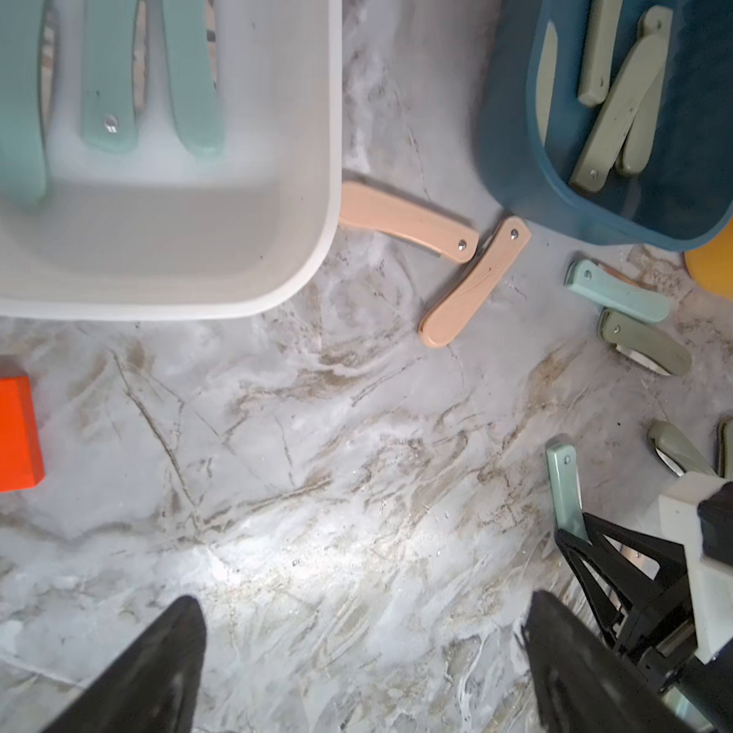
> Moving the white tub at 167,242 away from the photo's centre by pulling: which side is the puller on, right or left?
left
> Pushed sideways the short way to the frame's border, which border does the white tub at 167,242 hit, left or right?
left
